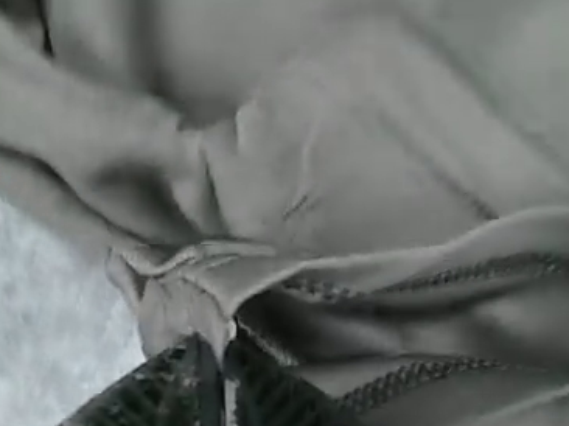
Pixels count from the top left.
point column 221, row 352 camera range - 129 millimetres
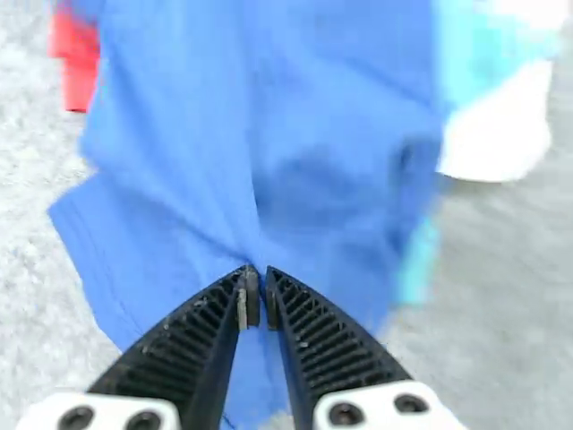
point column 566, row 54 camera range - 192 millimetres
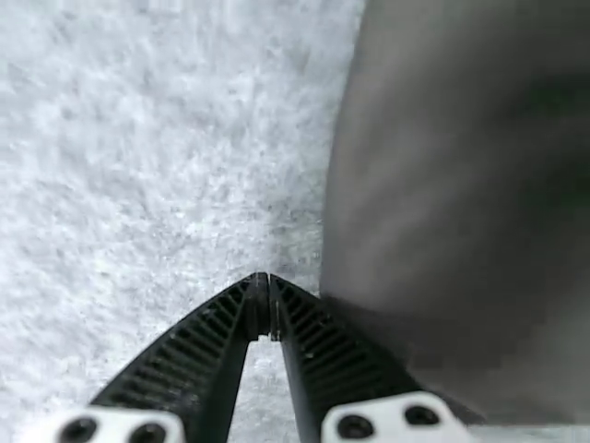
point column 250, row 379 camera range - 163 millimetres
